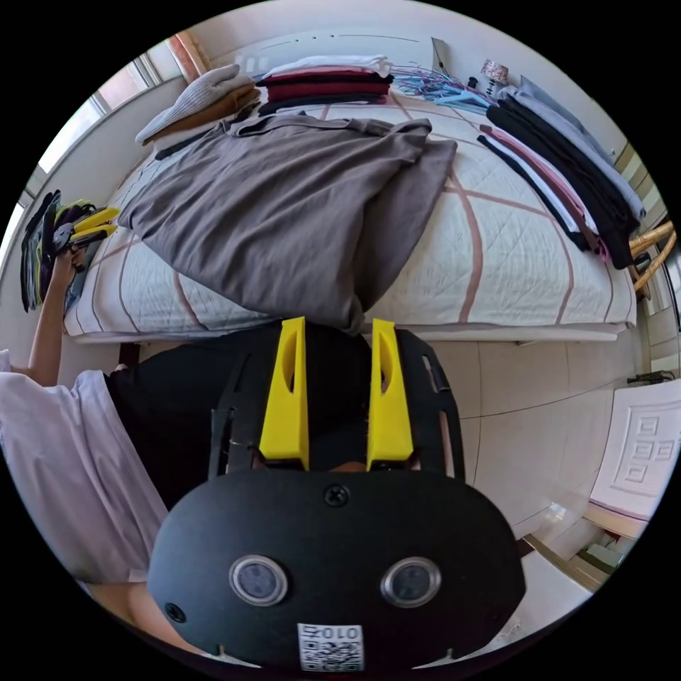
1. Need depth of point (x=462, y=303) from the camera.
Looks like 21 cm.
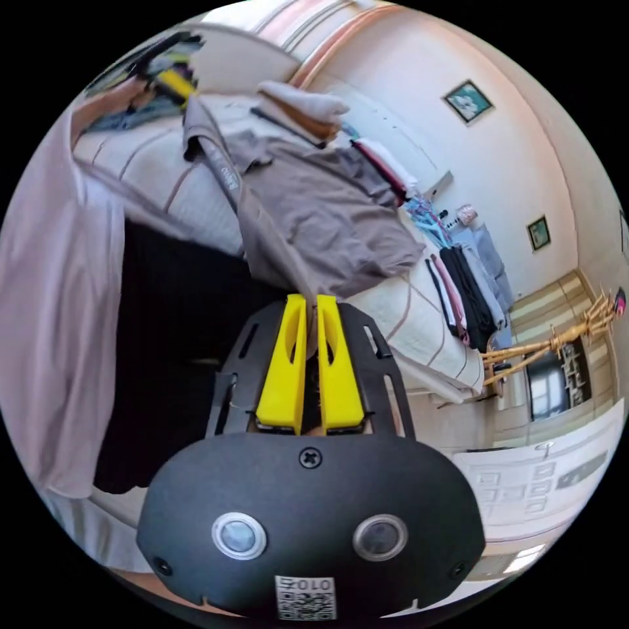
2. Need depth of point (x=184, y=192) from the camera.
Looks like 24 cm.
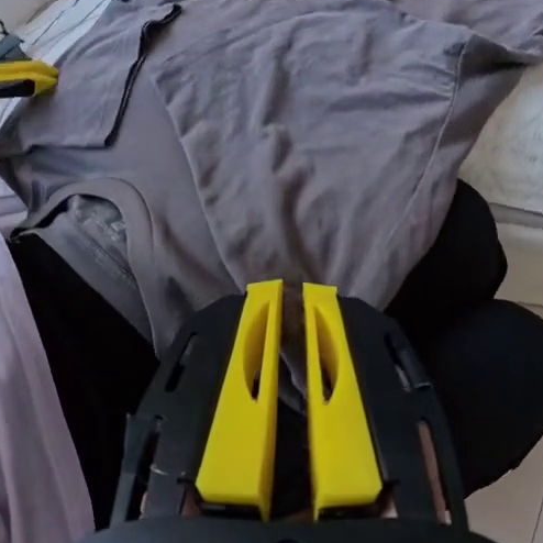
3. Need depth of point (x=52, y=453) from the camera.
Looks like 15 cm.
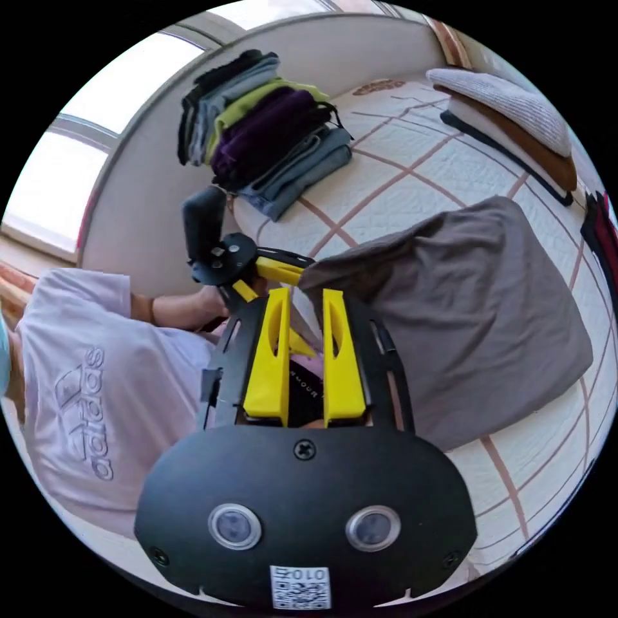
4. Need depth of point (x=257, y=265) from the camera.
Looks like 21 cm.
